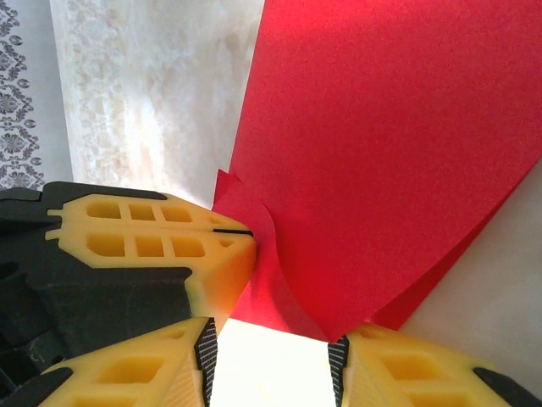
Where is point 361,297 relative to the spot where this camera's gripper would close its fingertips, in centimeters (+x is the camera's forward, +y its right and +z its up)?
(0.3, 2.5, 0.9)

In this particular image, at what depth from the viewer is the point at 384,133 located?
0.09m

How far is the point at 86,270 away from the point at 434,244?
86 mm

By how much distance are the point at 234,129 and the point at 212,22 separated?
0.05m

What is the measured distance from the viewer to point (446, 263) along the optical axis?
80 mm

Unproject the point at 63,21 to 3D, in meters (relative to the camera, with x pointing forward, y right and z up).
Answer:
(0.398, -0.251, 0.224)

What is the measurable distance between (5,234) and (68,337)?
0.04 m

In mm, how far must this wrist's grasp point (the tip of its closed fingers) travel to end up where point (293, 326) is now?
24

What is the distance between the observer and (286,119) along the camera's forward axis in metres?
0.11

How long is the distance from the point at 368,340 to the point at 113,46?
283mm

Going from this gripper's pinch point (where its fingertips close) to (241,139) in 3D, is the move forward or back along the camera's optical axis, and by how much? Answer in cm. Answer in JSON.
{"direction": "forward", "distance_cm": 4.4}

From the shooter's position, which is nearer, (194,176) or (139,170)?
(194,176)

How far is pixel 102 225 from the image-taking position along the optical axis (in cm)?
10.0

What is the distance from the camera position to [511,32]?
63 mm

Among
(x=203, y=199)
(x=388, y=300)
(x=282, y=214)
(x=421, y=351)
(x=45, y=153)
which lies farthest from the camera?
(x=45, y=153)

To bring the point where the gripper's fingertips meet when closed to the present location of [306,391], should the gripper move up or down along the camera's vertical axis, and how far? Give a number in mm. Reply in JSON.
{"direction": "down", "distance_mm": 38}

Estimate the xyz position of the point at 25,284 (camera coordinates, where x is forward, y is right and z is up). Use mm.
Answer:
(77, -57, -18)

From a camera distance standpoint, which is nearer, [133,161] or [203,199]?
[203,199]

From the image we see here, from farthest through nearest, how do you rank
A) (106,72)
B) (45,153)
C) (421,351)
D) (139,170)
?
(45,153), (106,72), (139,170), (421,351)

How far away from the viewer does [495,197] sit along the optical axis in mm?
68

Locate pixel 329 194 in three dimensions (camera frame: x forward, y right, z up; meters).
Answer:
(0.103, 0.018, 0.004)

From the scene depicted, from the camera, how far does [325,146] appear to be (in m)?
0.10

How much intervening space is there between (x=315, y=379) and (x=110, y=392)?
0.294ft

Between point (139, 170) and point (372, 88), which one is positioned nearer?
point (372, 88)

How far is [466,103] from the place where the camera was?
0.231 ft

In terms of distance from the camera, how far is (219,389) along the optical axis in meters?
0.20

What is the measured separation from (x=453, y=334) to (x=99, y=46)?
33.4cm
